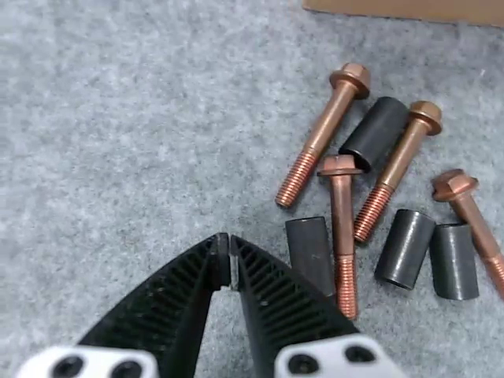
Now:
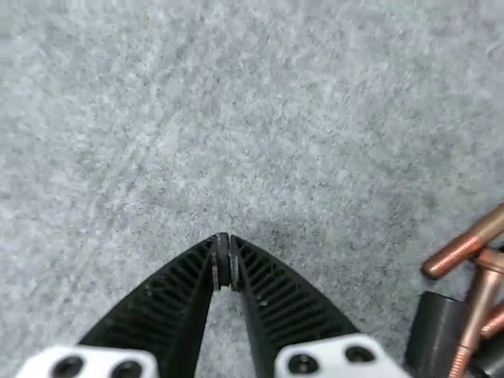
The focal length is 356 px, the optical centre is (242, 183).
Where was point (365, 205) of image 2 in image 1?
[197, 169]
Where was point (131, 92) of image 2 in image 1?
out of view
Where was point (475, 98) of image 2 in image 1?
[257, 26]
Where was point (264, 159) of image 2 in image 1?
[76, 168]
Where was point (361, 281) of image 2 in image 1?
hidden
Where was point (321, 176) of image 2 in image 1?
[142, 159]
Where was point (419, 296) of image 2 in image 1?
[285, 228]
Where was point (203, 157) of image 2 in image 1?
[13, 193]
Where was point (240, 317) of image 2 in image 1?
hidden
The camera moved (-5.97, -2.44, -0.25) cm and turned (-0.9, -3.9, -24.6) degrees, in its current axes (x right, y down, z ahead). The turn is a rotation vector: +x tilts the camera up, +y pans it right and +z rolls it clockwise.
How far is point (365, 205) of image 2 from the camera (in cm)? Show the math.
Same point in image 1: (197, 169)
Lens distortion: small
With the camera's turn undone = (197, 169) rotated by (0.9, 3.9, 24.6) degrees = (232, 151)
Parallax in x = 232 - 365 = -133 px
Pixels from centre = 232 - 242 = -10 px
Depth = (focal length * move right - pixels from centre * move ahead) / parallax = (356 * (-5.97) - (-10) * (-0.25)) / (-133) = (-2125.32 - 2.5) / (-133) = -2127.82 / (-133) = 16.0 cm
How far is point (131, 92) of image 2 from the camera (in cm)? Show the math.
Same point in image 1: out of view, so can't triangulate
Depth by eye ≈ 15.3 cm
